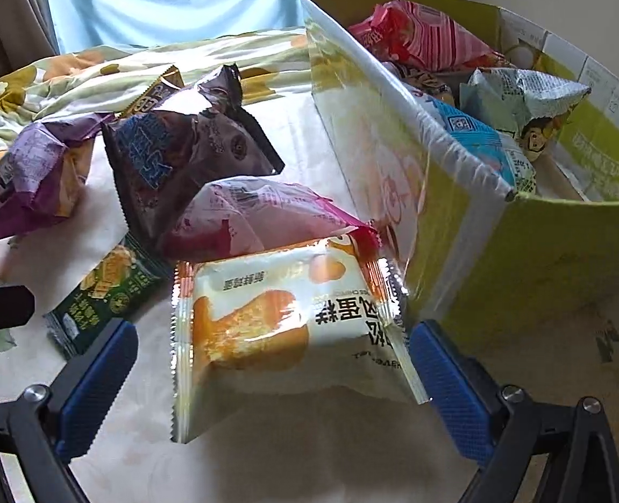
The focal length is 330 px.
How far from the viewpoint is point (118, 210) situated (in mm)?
238

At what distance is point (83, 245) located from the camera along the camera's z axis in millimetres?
215

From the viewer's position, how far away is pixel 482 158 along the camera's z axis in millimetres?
145

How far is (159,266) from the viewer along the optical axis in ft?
0.633

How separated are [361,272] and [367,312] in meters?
0.026

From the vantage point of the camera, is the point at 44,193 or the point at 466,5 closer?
the point at 44,193

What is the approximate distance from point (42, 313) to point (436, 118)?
0.287 meters

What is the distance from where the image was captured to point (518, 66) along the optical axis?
0.275m

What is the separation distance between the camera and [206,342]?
4.85 inches

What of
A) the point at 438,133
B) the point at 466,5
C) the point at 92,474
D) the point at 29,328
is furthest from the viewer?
the point at 466,5

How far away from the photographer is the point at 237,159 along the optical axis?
19.8 cm

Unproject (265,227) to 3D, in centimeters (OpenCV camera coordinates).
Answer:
(-2.2, -1.2, 16.7)

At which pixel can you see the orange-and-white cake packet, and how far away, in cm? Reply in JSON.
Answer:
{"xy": [286, 326], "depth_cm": 12.3}

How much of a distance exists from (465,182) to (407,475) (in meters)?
0.136

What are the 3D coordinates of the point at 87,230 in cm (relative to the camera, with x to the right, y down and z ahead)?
(-17.9, -1.5, 22.3)

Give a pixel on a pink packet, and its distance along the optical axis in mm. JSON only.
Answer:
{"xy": [254, 213], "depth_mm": 166}

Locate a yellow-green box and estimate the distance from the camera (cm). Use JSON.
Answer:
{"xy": [459, 240], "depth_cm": 9.2}

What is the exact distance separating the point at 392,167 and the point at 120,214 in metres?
0.214

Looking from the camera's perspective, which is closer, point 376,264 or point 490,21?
point 376,264

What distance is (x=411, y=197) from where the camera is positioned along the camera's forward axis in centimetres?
11.6
